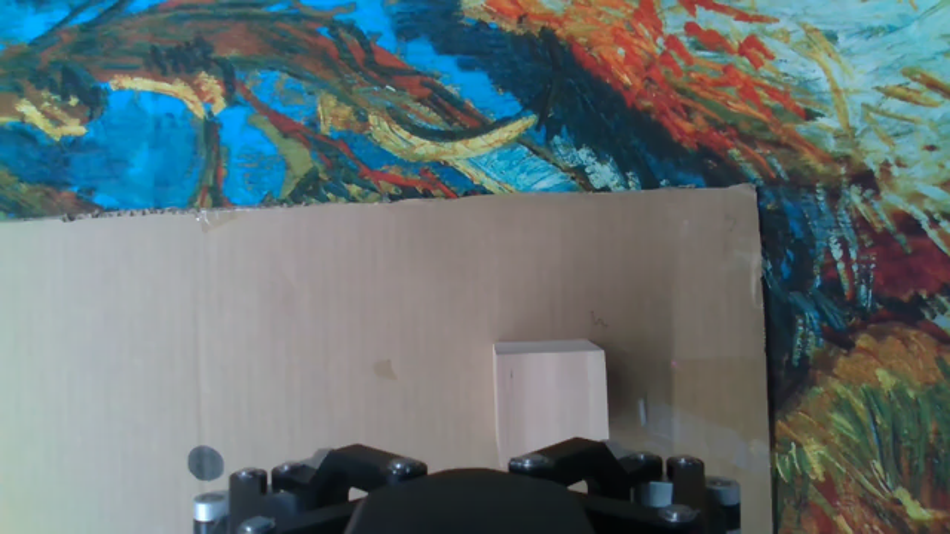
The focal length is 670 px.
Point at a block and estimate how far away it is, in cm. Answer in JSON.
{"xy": [549, 371], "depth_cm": 35.3}
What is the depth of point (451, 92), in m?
0.415
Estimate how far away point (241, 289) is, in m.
0.407
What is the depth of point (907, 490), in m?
0.421
